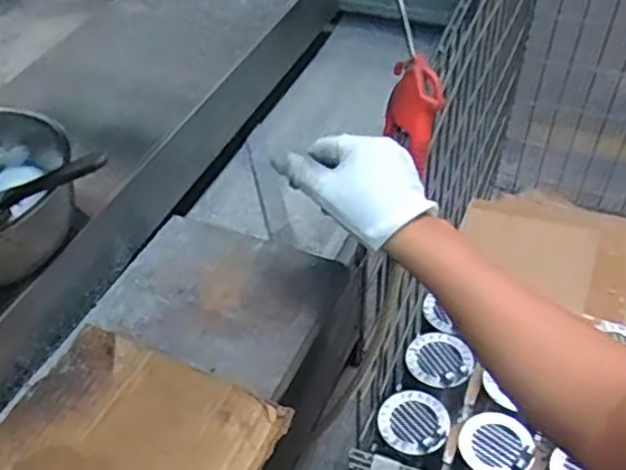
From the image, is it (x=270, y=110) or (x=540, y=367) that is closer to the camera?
(x=540, y=367)

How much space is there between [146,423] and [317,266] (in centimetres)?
21.3

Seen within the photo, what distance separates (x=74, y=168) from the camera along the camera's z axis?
50.7 cm

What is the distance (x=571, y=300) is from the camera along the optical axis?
1295 millimetres

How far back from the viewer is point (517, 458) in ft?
2.473

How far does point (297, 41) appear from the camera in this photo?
38.11 inches

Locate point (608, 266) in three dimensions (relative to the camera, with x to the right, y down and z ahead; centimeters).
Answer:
(47.0, 5.4, 107.6)

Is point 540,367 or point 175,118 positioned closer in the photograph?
point 540,367

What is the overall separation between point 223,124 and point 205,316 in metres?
0.293

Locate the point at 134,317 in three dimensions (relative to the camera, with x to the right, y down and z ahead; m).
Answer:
(-0.164, 0.076, 0.589)

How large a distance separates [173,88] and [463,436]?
53.6 cm

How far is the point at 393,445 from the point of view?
2.606 ft

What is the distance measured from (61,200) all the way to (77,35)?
1.108ft

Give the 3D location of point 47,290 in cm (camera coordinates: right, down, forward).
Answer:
(-24.2, 5.1, 58.2)

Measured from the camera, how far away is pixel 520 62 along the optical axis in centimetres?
144.5

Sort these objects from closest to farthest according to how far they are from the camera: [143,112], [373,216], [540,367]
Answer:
[540,367], [373,216], [143,112]

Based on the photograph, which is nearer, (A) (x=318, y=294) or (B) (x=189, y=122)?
(A) (x=318, y=294)

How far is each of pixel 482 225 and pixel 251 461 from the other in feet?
2.828

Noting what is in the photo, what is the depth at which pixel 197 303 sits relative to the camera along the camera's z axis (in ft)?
1.958

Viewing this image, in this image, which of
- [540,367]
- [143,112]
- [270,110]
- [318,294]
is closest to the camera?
[540,367]

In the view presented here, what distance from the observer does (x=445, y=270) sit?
1.627 ft

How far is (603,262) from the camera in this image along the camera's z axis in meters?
1.082

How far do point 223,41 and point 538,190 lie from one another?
101.2 cm
